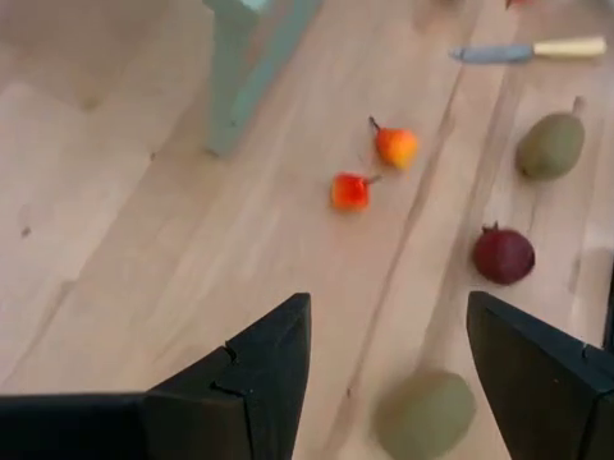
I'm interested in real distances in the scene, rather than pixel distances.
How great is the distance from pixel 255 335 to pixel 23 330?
0.226 m

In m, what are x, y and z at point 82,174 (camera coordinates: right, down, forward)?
(-0.140, -0.035, 0.274)

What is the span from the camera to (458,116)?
375 millimetres

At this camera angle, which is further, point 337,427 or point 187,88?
point 187,88

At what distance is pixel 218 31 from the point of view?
181 mm

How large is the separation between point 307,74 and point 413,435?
277 mm

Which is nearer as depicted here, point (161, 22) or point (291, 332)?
point (291, 332)

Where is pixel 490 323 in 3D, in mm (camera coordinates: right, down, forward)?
(40, 21, 86)

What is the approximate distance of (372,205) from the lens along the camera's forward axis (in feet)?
1.074

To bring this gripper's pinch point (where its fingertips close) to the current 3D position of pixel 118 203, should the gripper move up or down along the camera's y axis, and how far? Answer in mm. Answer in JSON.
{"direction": "up", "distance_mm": 37}

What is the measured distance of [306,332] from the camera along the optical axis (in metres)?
0.095

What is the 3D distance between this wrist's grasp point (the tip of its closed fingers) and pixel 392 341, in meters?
0.212

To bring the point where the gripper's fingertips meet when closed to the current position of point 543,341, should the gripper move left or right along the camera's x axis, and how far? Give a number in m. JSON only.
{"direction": "right", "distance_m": 0.022}

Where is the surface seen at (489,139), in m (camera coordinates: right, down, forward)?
(0.174, -0.086, 0.378)

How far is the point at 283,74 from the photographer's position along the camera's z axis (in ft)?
1.088

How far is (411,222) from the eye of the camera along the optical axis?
33.4 centimetres

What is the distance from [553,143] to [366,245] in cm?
19.5

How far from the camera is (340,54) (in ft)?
1.155

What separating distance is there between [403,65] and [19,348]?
0.351 m

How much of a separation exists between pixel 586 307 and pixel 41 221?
0.442 meters

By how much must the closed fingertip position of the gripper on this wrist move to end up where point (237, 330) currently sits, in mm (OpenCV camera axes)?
(-66, 46, 170)

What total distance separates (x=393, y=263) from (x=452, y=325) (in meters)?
0.070

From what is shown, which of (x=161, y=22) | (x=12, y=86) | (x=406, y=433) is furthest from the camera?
(x=161, y=22)

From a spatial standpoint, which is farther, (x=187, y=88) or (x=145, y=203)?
(x=187, y=88)

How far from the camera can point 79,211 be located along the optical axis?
269 millimetres

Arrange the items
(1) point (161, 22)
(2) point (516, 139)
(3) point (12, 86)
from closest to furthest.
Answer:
(3) point (12, 86)
(1) point (161, 22)
(2) point (516, 139)

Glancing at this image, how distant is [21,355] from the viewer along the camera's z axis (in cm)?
24.4
